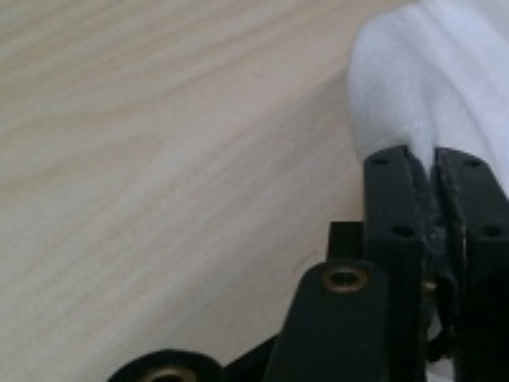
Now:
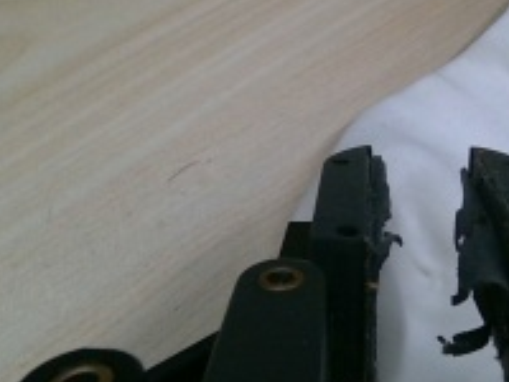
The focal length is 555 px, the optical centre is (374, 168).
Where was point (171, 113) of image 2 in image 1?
[289, 206]
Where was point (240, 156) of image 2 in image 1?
hidden
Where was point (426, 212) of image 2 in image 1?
out of view
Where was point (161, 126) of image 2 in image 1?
[282, 219]
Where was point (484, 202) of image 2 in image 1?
on the gripper
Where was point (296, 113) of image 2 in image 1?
hidden
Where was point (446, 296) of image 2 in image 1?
out of view
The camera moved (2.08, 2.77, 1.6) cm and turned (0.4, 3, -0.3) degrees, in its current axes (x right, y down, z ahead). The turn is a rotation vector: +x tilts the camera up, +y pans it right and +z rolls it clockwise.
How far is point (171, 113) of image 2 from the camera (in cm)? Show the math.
In image 1: (289, 206)
Lens distortion: small
With the camera's turn undone = (289, 206) rotated by (-0.4, -3, 0.3) degrees = (259, 210)
Disparity in y = 210 - 113 = 97 px
Pixels from centre = 210 - 168 = 42 px
Depth = (focal length × move down - pixels from centre × move ahead) / disparity = (555 × 2.77 - 42 × 1.6) / 97 = (1537.35 - 67.2) / 97 = 1470.15 / 97 = 15.2 cm
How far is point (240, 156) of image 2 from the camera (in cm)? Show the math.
In image 1: hidden, so can't triangulate
Depth by eye ≈ 14.9 cm
